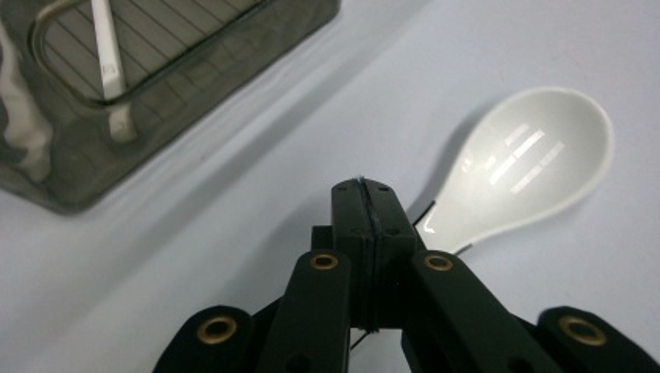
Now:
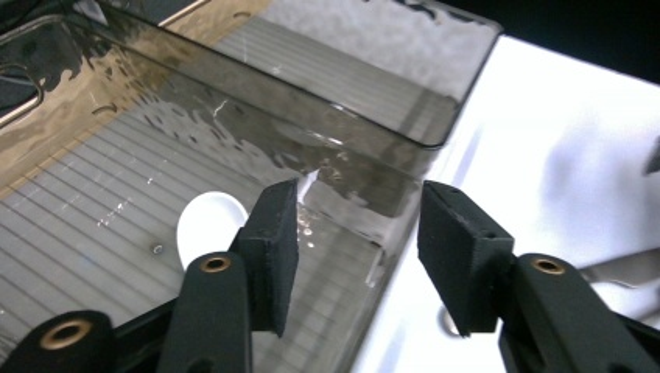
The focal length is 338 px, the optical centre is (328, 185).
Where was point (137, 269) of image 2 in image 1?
out of view
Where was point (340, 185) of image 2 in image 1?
out of view
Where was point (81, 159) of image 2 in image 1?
out of view
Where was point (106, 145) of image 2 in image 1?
out of view
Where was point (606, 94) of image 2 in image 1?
out of view
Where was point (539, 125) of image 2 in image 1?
out of view
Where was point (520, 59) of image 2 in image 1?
out of view
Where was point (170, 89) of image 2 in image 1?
out of view
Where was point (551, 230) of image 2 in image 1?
out of view
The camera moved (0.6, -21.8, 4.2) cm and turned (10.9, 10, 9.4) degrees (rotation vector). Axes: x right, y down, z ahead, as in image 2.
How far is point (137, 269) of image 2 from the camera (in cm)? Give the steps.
Match in image 1: out of view, so can't triangulate
Estimated depth ≈ 20.1 cm
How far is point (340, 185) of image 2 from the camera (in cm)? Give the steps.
Match in image 1: out of view, so can't triangulate
Estimated depth ≈ 20.7 cm
